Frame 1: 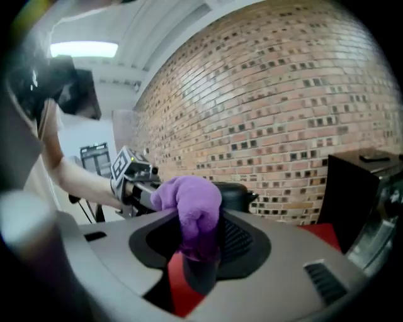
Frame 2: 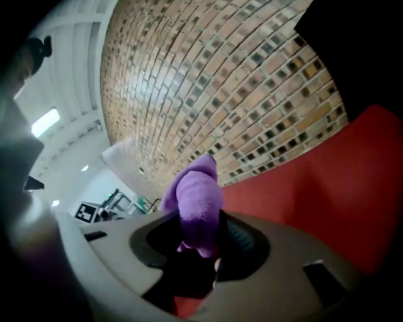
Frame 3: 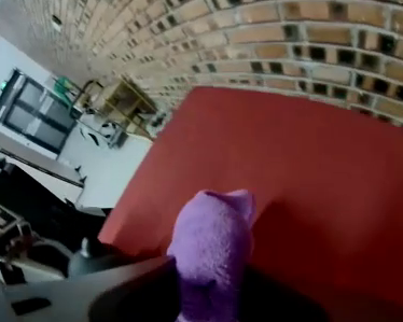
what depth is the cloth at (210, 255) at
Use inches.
3

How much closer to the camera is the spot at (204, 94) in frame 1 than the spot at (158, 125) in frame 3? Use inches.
22

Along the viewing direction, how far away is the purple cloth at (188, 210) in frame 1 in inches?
3

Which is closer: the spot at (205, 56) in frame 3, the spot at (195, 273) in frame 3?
spot at (195, 273) in frame 3

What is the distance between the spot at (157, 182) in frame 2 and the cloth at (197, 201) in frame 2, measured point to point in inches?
67

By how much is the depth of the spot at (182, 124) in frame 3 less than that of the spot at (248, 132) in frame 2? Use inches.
4

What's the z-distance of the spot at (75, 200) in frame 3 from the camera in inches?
81

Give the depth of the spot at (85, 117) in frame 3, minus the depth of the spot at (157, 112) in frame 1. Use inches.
26

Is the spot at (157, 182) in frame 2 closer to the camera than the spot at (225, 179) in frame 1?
No.

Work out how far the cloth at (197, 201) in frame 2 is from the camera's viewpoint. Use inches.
3

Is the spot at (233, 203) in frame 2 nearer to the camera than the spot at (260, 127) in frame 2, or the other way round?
spot at (233, 203) in frame 2

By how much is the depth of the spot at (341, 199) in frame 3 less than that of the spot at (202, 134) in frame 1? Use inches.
27

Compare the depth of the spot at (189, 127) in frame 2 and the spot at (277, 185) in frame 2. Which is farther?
spot at (189, 127) in frame 2

